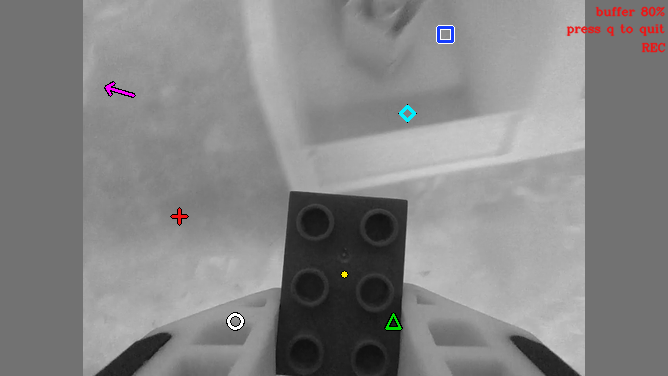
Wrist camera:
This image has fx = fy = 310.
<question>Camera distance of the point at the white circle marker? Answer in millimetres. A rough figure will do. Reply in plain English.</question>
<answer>Somewhere near 71 millimetres.</answer>
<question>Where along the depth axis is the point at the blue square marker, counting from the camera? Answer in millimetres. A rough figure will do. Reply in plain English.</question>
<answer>I'd say 188 millimetres.</answer>
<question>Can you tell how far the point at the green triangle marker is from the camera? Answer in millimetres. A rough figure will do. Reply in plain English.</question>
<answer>It's roughly 75 millimetres from the lens.</answer>
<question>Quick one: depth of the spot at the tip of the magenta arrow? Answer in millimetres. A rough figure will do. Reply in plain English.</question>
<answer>It's roughly 195 millimetres from the lens.</answer>
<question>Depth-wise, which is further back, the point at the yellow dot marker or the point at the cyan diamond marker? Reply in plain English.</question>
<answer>The point at the cyan diamond marker is more distant.</answer>
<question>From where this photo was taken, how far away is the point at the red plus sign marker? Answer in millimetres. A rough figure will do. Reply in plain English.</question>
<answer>Roughly 183 millimetres from the viewpoint.</answer>
